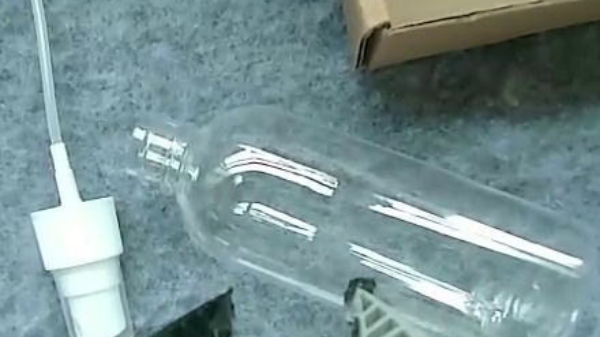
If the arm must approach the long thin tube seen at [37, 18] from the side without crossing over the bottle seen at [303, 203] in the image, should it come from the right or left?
left
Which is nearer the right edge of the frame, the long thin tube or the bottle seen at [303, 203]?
the bottle
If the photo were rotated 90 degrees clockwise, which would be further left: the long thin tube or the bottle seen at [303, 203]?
the bottle
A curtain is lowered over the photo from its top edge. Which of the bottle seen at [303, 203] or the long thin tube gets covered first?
the long thin tube
